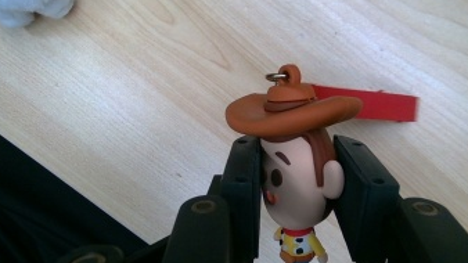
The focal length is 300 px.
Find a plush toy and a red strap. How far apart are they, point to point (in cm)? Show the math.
Plush toy: at (10, 0), depth ≈ 16.5 cm
Red strap: at (385, 105), depth ≈ 19.4 cm
Offset across the image ≈ 22.4 cm
Depth offset = 19.4 - 16.5 = 2.9 cm
Straight-line distance = √(offset across the image² + depth offset²) = √(22.4² + 2.9²) = 22.6 cm
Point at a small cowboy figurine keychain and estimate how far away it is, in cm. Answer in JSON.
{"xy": [284, 116], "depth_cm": 8.7}
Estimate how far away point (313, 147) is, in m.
0.09
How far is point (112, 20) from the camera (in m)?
0.20
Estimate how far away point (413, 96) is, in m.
0.20
